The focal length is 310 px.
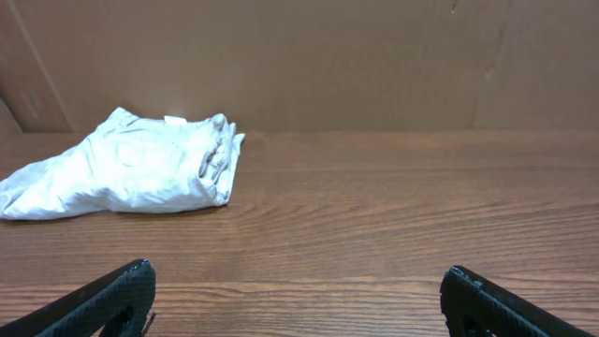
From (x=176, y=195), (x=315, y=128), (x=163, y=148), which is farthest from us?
(x=315, y=128)

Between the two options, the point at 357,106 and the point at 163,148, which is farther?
the point at 357,106

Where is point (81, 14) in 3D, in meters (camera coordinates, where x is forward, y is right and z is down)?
(0.503, -0.366, -0.259)

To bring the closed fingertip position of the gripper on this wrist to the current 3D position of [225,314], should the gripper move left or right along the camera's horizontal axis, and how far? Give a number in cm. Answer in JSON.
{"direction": "left", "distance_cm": 6.6}

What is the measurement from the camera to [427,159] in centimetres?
51.5

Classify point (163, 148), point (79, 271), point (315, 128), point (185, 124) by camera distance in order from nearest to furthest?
1. point (79, 271)
2. point (163, 148)
3. point (185, 124)
4. point (315, 128)

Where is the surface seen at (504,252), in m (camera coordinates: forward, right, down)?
(0.332, 0.226, 0.091)

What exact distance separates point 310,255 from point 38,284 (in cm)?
27.3

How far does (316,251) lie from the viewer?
335 millimetres

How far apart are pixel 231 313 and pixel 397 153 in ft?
1.268

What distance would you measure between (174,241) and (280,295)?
0.474 feet

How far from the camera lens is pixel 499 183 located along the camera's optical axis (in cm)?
45.4

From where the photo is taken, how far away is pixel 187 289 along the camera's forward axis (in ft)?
0.959

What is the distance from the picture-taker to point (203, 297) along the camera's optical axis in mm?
285

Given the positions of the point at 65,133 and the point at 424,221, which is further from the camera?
the point at 65,133

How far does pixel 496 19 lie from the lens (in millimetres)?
520

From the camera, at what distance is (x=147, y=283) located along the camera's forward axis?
0.299 ft

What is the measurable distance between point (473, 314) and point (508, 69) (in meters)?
0.639

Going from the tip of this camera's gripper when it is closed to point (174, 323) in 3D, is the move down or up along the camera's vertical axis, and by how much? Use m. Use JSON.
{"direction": "down", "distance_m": 0.100}

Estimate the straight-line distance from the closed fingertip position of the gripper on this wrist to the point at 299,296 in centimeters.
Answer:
20.9

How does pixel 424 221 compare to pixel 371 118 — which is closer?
pixel 424 221

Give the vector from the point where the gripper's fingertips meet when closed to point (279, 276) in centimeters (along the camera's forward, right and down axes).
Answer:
(21.0, -2.0, 7.4)

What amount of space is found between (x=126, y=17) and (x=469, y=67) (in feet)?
2.011

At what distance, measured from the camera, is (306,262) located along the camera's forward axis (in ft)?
1.052

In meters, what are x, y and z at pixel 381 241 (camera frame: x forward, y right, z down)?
(0.347, 0.092, 0.083)

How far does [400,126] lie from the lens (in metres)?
0.619

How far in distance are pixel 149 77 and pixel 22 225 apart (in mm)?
310
